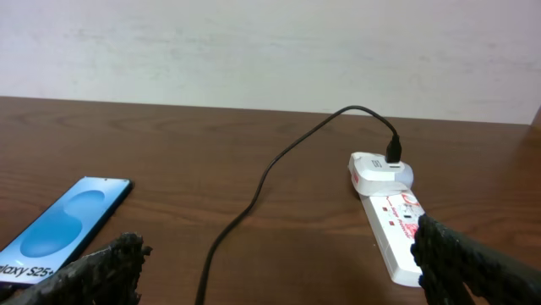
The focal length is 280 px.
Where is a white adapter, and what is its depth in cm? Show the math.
Pixel: (382, 180)
Edges: (371, 225), (419, 206)
Apparent span = √((419 − 371)² + (225 − 206)²) = 52 px
Real span ≈ 6.0 cm
Distance from the camera = focal length × real span / apparent span = 280 × 6.0 / 52 = 32.3 cm
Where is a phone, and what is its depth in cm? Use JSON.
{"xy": [49, 245], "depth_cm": 27.4}
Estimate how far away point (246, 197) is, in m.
0.36
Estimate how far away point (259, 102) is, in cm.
60.7
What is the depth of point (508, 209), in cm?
36.0
